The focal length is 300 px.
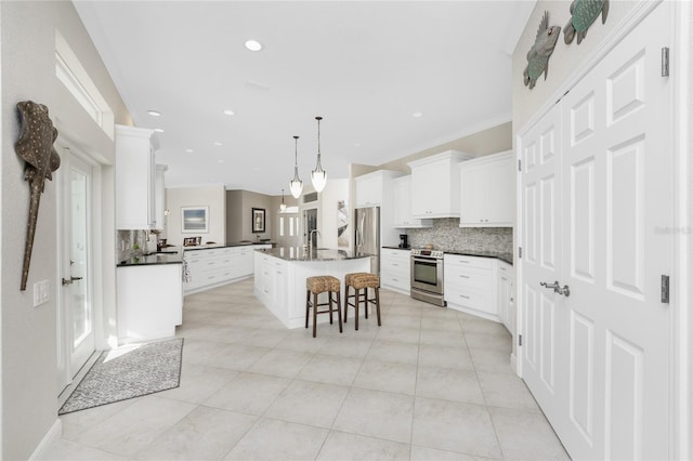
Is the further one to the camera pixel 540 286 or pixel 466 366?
pixel 466 366

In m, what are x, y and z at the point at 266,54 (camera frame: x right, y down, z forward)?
(-0.74, -1.64, 2.77)

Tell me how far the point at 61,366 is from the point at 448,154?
17.0 feet

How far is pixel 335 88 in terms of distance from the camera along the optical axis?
344cm

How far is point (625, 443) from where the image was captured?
1.18 metres

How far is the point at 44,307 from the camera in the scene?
1707 millimetres

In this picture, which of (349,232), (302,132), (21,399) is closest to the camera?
(21,399)

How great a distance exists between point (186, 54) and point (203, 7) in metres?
0.71

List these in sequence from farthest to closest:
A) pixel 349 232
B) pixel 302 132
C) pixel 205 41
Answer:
pixel 349 232 > pixel 302 132 > pixel 205 41

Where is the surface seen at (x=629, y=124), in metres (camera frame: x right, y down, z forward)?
(1.11, -0.41, 1.16)

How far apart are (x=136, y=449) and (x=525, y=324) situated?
280cm

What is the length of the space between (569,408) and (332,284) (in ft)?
8.08

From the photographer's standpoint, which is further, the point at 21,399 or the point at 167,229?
the point at 167,229

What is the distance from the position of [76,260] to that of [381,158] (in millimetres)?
5534

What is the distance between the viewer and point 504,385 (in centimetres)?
240

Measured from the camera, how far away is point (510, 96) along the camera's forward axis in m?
3.78

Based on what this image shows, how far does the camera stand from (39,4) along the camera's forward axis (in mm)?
1683

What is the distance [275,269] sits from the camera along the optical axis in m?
4.43

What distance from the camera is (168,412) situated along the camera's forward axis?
6.81 feet

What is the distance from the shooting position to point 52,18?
1.85m

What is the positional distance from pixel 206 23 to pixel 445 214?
4067 mm

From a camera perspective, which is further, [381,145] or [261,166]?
[261,166]

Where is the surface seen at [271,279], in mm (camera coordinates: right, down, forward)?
(-1168, 765, 4617)
